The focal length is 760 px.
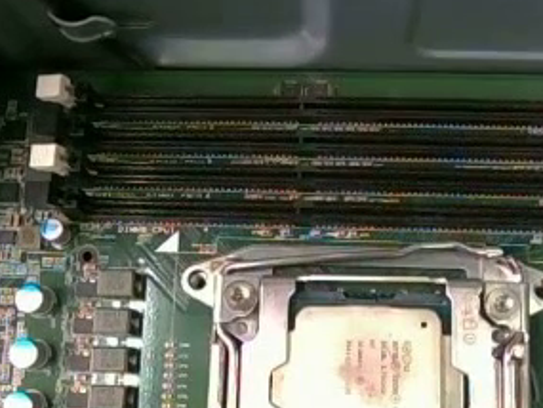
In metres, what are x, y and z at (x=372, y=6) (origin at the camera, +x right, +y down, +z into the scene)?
(0.025, -0.049, 0.192)

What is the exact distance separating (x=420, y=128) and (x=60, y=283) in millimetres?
111

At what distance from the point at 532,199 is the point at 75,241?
5.07 inches

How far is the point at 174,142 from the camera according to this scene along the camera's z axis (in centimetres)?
21.7

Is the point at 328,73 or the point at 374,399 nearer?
the point at 374,399

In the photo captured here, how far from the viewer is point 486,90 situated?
216mm

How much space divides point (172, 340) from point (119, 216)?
0.038 meters

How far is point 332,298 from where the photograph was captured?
20.1cm

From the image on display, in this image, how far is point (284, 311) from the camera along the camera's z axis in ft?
0.648

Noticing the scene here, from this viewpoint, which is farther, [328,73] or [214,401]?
[328,73]

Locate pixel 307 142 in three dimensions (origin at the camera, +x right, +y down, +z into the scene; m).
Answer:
(0.010, -0.017, 0.214)

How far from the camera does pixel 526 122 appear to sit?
0.211 m

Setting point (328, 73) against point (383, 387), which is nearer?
point (383, 387)

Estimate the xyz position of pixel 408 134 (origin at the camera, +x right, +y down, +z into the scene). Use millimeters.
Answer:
(39, -19, 213)

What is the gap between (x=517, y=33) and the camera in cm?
20.1

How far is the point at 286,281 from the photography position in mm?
200

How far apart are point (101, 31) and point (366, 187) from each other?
0.277 feet

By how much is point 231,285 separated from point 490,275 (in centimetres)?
6.9

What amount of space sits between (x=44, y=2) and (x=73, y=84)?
0.92 inches

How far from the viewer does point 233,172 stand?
213 millimetres

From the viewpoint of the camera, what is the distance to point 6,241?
216 mm
